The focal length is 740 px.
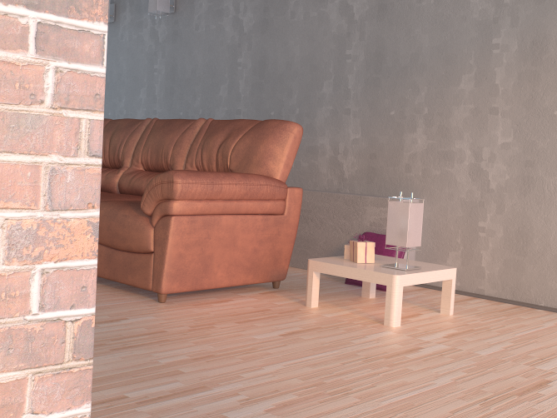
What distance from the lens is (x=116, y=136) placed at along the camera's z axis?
505cm

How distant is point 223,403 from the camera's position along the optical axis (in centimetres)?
220

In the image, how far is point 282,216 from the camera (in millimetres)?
4066

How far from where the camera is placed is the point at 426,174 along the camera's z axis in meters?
4.56

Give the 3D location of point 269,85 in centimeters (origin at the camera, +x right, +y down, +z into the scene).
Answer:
(-7, -91, 545)

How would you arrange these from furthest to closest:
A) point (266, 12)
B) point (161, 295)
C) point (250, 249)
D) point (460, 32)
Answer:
point (266, 12)
point (460, 32)
point (250, 249)
point (161, 295)

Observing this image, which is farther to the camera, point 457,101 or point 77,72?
point 457,101

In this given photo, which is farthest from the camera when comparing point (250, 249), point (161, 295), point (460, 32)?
point (460, 32)

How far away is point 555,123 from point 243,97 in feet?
7.95

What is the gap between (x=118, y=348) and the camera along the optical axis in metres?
2.73

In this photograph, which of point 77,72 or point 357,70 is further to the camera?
point 357,70

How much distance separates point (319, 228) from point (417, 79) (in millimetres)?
1148

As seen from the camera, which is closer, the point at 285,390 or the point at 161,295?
the point at 285,390

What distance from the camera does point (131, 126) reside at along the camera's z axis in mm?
5040

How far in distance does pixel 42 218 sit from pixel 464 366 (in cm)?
225

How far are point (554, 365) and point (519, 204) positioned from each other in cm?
144

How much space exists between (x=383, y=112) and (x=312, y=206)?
0.77m

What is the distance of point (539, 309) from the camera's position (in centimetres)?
407

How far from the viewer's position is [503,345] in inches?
125

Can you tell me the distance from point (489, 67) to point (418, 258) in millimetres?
1215

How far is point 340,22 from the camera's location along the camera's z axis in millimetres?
5002

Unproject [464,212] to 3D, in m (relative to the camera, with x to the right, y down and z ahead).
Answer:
(1.10, 0.02, 4.39)

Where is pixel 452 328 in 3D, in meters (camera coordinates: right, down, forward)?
(0.80, 0.55, 3.45)
